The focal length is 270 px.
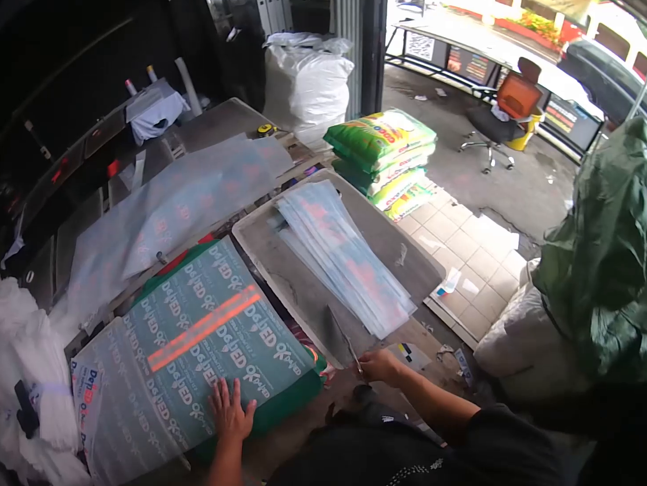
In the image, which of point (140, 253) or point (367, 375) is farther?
point (140, 253)

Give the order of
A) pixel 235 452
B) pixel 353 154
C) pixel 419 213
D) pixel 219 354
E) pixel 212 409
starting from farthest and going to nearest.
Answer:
pixel 419 213, pixel 353 154, pixel 219 354, pixel 212 409, pixel 235 452

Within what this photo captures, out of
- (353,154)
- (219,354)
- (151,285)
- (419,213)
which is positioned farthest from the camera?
(419,213)

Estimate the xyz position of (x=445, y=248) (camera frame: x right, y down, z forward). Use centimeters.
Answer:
(85.2, 3.6, 177.8)

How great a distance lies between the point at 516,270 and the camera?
158.6 cm

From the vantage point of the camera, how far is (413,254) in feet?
2.473

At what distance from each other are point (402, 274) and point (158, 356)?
749 millimetres

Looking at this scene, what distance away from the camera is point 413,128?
1.495 meters

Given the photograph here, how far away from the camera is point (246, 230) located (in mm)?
840

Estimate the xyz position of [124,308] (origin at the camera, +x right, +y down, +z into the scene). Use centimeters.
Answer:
(-70.1, 22.1, 74.5)

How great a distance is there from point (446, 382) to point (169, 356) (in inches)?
52.38

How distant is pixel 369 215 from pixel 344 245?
126 millimetres

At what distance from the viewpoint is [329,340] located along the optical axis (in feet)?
2.122

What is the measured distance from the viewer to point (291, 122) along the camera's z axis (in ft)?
5.859

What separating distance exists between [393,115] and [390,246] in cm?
122.5

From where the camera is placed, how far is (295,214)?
2.711ft

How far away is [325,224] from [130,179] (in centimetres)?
108.8

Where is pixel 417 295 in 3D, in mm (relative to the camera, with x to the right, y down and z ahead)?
(249, 140, 685)

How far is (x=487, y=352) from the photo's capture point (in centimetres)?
110.4

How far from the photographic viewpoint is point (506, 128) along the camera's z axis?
1950mm

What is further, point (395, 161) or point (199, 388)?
point (395, 161)

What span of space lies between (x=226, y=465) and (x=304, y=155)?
1.027m

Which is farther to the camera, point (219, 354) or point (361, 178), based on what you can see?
point (361, 178)
